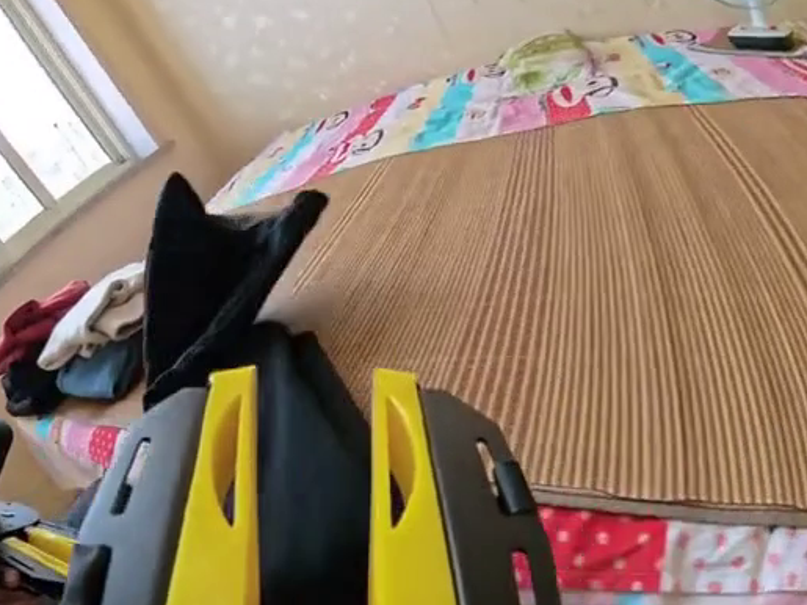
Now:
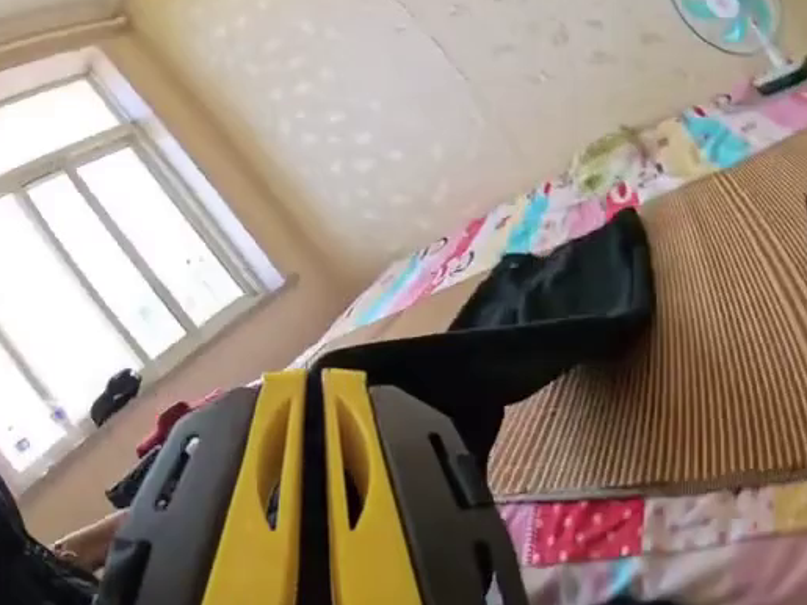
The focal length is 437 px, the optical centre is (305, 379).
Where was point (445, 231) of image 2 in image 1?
[347, 104]
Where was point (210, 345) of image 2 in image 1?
[70, 222]
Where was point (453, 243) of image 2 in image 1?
[356, 118]
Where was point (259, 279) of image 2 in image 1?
[128, 145]
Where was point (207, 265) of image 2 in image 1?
[72, 129]
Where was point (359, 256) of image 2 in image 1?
[244, 122]
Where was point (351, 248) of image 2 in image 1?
[236, 112]
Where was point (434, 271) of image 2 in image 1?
[334, 148]
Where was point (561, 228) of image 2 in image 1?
[491, 120]
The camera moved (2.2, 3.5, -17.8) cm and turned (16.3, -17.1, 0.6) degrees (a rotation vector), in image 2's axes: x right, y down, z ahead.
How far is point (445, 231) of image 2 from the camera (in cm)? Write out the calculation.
In image 1: (347, 104)
Lens distortion: too large to triangulate
Depth ≈ 199.1 cm
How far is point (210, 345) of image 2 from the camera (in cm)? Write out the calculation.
In image 1: (70, 222)
Lens distortion: too large to triangulate
Depth ≈ 217.4 cm
